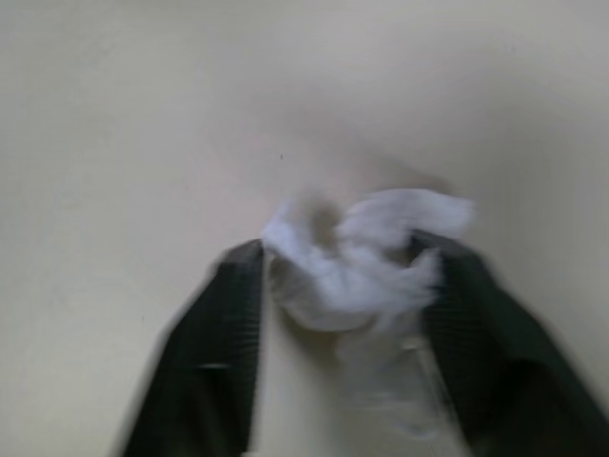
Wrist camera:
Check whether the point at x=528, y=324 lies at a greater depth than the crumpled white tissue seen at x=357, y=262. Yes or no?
No
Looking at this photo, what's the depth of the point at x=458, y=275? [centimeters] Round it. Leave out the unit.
7
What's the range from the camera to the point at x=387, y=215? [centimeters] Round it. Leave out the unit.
10
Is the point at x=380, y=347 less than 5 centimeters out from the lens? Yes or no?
No
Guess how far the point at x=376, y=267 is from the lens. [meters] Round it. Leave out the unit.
0.09
